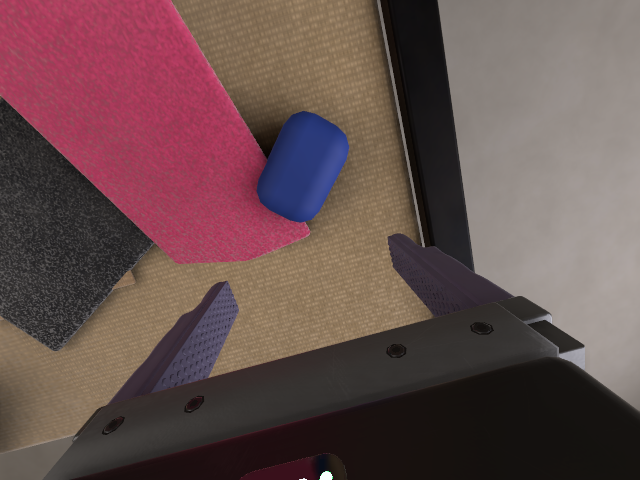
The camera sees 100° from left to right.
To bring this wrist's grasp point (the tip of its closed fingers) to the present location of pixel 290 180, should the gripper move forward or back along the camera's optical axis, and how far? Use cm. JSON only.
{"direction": "forward", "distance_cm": 3.2}

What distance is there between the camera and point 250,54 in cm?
23.7

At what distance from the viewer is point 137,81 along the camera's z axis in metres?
0.19

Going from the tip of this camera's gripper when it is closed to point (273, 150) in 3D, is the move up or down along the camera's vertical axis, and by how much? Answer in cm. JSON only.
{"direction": "up", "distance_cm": 9.6}

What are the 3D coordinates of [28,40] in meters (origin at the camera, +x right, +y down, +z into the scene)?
(-0.187, -0.128, 0.173)

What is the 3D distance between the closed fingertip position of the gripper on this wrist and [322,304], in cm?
12.4

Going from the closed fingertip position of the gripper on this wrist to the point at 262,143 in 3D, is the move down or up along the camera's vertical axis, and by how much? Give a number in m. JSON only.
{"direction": "up", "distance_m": 0.115}

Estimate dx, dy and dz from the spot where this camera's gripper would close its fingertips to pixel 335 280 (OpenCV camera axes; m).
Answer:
(0.023, 0.021, 0.108)

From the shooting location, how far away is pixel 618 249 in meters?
1.10

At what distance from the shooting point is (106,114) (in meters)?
0.20

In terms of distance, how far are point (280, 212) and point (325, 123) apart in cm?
8.0

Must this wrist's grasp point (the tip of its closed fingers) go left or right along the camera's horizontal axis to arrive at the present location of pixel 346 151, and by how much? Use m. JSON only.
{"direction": "right", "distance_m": 0.028}

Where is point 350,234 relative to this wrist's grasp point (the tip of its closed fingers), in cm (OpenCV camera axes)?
(3.7, -2.9, 9.6)

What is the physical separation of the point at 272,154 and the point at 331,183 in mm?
54

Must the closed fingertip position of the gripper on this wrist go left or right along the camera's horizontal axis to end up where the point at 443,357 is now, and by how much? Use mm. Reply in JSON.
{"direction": "right", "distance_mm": 33}

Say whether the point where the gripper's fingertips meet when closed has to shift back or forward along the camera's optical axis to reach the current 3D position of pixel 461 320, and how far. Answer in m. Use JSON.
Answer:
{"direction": "back", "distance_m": 0.116}

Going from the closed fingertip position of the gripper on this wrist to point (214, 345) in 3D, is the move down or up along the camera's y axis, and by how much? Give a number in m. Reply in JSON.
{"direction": "down", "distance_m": 0.032}

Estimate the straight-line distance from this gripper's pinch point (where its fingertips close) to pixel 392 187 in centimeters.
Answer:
13.8

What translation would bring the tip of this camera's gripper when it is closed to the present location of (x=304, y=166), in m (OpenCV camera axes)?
(-0.006, -0.081, 0.029)
